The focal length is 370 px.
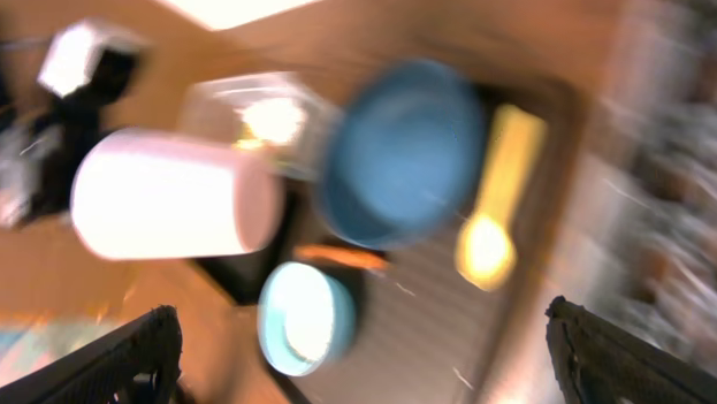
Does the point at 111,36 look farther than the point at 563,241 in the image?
No

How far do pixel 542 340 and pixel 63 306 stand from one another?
1.047m

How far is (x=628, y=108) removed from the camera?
0.284 metres

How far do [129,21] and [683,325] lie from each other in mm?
1040

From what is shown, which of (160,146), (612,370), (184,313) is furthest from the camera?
(184,313)

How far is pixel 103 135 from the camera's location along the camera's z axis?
25.8 cm

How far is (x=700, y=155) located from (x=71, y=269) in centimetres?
111.2

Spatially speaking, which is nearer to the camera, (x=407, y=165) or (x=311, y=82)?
(x=407, y=165)

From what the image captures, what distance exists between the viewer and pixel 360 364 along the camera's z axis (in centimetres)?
39.6

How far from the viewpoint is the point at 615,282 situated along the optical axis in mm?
253

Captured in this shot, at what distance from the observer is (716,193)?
230mm

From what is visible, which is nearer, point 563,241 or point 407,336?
point 563,241

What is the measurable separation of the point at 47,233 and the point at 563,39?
102.4 centimetres

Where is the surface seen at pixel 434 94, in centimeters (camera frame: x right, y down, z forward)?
(8.0, -11.3, 39.3)

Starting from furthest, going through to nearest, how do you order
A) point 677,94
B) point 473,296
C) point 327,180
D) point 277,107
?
point 277,107, point 327,180, point 473,296, point 677,94

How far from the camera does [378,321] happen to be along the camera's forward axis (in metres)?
0.394

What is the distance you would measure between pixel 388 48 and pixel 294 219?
0.872ft

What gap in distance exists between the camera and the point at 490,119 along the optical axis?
1.185ft

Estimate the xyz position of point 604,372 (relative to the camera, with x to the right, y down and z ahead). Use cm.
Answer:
(5.0, 3.5, 7.6)

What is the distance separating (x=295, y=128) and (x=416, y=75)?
0.217 metres

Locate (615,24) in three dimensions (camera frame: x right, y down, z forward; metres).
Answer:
(0.212, -0.146, 0.306)

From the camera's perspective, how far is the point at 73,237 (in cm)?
85.3

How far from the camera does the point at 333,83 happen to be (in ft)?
1.829
